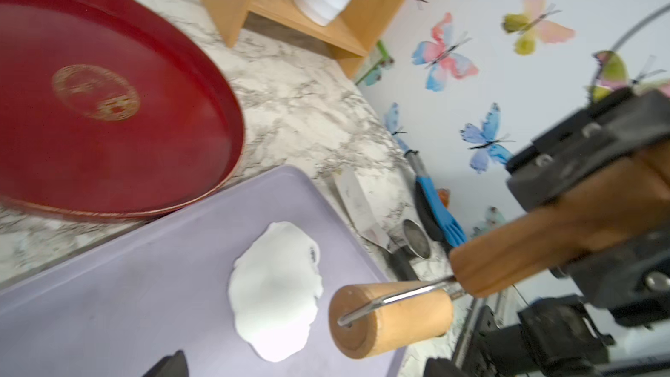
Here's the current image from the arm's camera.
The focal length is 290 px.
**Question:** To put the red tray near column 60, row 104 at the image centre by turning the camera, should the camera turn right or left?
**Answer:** left

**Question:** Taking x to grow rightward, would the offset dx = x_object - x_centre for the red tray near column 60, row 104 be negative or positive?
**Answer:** negative

